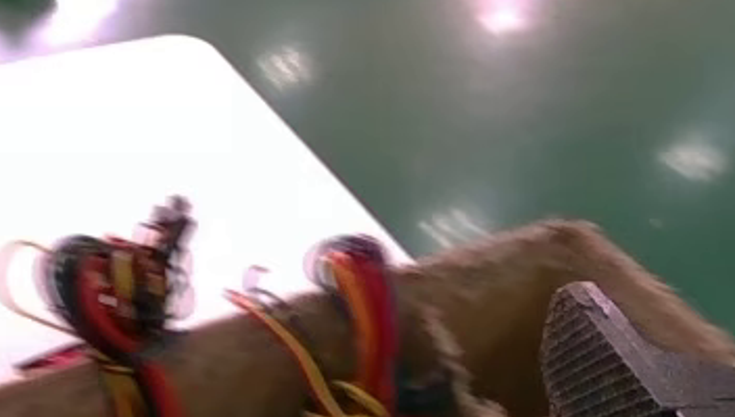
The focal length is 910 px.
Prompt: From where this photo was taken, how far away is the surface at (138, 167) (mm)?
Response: around 896 mm

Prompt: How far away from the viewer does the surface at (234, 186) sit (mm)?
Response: around 893 mm

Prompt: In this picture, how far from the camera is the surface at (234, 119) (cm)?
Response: around 98.5 cm

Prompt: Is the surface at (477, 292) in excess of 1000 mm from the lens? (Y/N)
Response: N

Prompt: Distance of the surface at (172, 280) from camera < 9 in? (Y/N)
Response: N

